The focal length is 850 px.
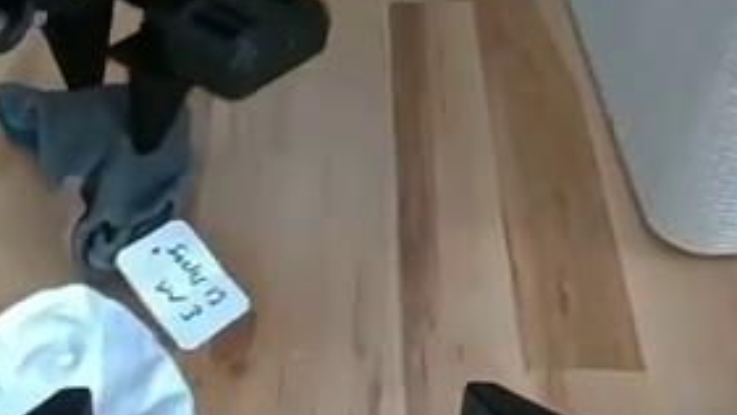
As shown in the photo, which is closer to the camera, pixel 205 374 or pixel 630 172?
pixel 205 374

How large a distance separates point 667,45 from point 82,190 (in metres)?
0.24

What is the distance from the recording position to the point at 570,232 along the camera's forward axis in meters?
0.38

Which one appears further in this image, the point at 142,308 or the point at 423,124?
the point at 423,124

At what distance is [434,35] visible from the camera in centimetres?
47.1

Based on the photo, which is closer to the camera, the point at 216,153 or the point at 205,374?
the point at 205,374

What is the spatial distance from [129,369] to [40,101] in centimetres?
14.9

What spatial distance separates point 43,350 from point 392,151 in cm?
18.6

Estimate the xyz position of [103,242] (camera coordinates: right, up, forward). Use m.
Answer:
(-0.112, -0.015, 0.348)

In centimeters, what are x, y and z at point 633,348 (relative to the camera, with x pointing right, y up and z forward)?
(9.8, -5.4, 34.3)

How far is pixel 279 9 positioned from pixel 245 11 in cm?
1.2

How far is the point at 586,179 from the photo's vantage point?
0.40m

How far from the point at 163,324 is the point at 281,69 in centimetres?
11.2

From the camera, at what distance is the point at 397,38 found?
18.46 inches

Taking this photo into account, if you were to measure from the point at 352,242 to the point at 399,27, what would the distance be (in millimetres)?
153

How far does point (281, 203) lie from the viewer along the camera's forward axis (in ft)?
1.27

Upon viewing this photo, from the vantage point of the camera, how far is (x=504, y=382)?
0.33 meters

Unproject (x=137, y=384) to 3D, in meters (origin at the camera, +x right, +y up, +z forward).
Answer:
(-0.088, -0.067, 0.312)

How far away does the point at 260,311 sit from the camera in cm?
34.6

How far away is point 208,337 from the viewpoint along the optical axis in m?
0.34

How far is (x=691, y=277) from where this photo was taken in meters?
0.37
